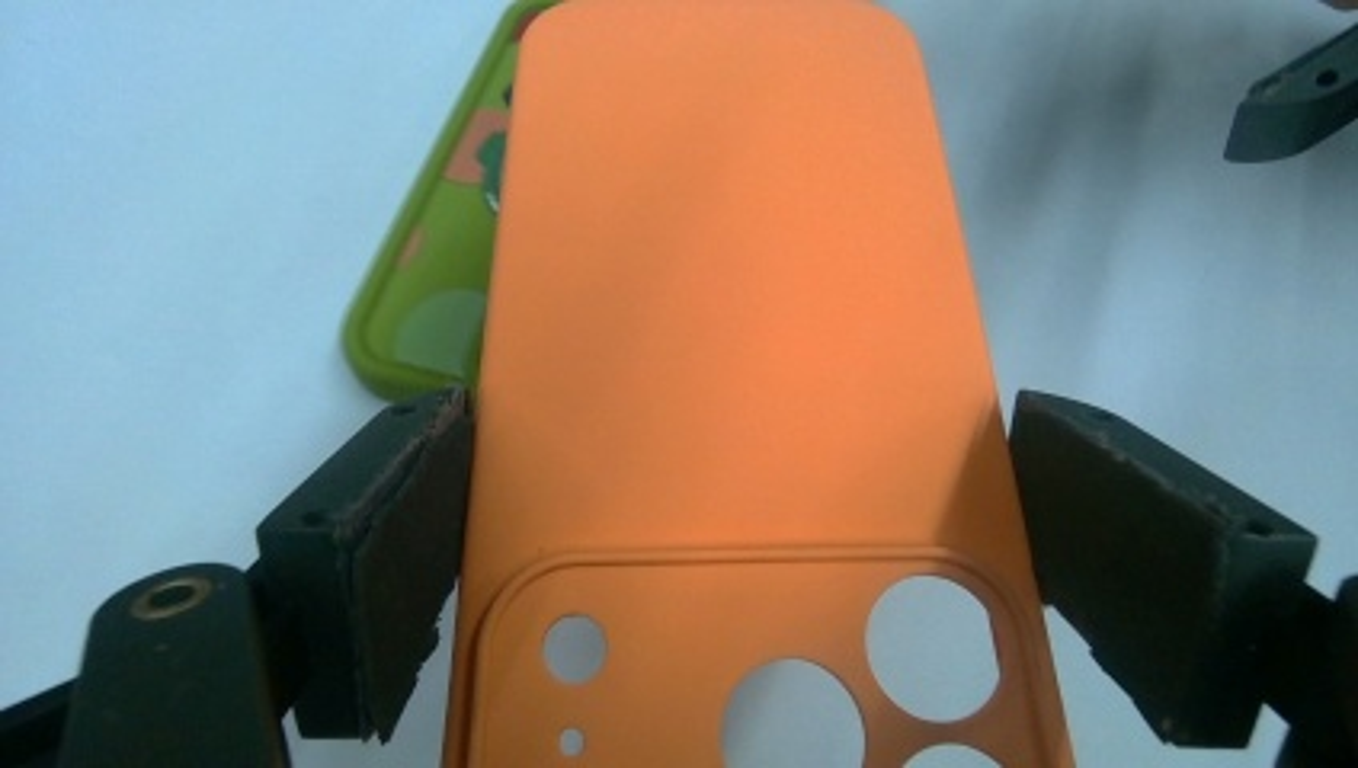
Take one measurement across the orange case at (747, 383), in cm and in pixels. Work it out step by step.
Physical size ≈ 6.6 cm
Edge pixels: (482, 383), (991, 383)
Size in the image = 991 - 482 = 509 px
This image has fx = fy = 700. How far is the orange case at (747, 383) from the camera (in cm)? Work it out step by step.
Depth = focal length × physical size / size in the image = 700 × 6.6 / 509 = 9.1 cm
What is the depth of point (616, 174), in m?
0.102
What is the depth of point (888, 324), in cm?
9.3
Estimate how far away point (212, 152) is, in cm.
21.6
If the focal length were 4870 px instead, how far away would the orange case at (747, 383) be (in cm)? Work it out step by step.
Depth = focal length × physical size / size in the image = 4870 × 6.6 / 509 = 63.1 cm
